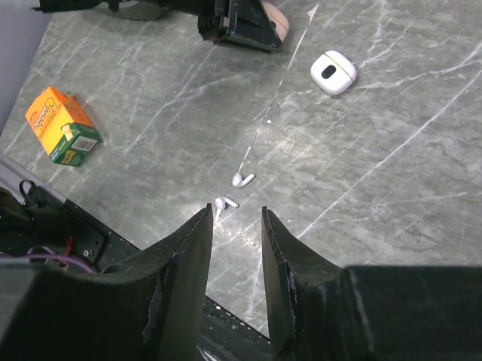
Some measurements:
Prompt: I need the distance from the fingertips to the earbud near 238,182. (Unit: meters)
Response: 0.251 metres.

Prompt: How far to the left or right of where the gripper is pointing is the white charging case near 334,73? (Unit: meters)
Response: Right: 0.110 metres.

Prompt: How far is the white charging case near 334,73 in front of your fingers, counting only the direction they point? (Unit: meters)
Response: 0.250 metres.

